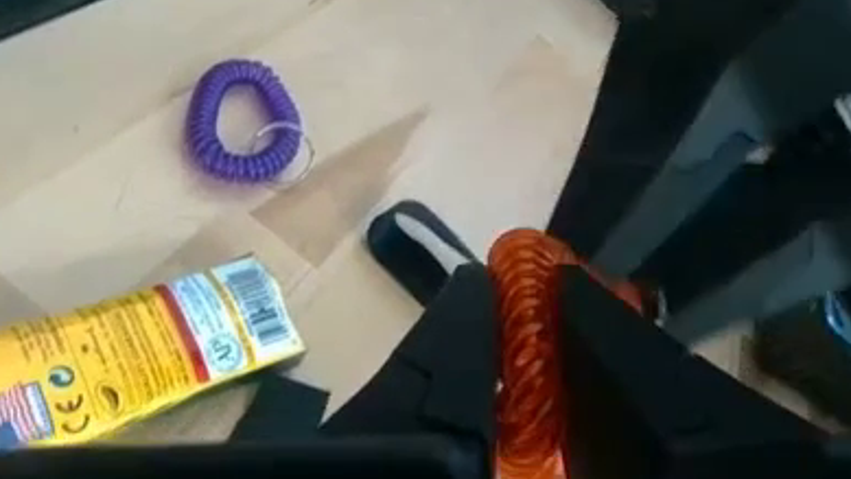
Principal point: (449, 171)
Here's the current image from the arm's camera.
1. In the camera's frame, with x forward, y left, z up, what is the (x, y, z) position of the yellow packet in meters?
(0.166, 0.100, -0.051)
